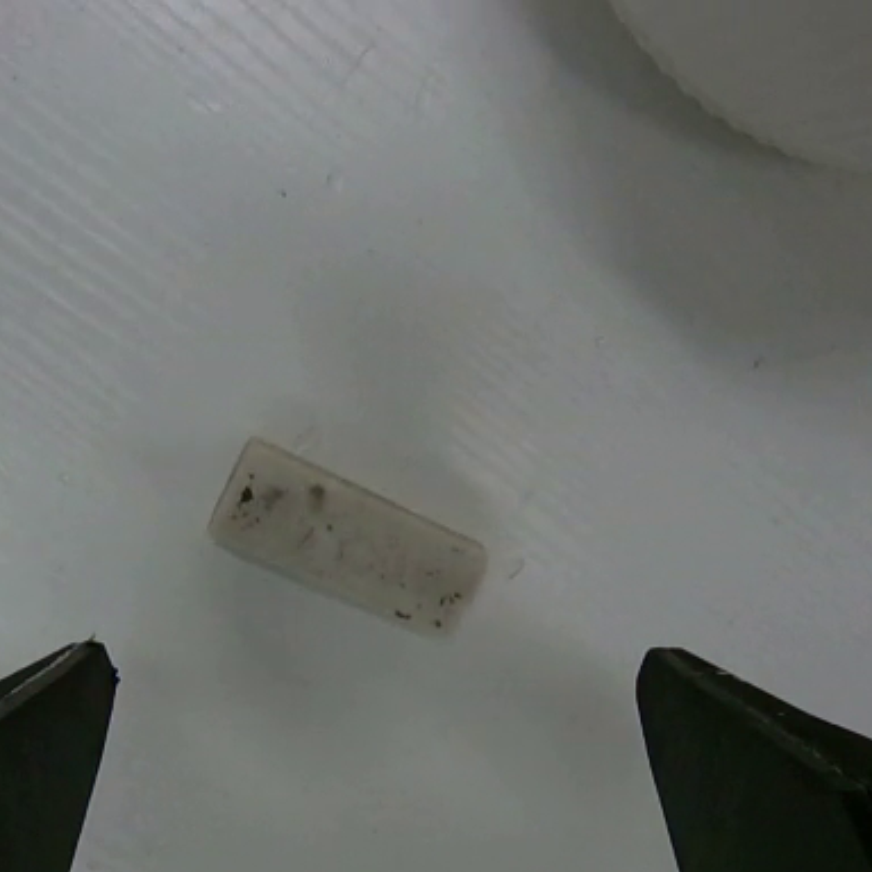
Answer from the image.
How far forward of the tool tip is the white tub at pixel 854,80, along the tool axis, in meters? 0.04 m
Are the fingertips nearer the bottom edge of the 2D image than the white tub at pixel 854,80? yes
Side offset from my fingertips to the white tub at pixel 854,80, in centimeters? right 7 cm
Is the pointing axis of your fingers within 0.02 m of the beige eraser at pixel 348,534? yes
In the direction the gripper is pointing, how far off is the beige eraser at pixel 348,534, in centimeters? 4 cm
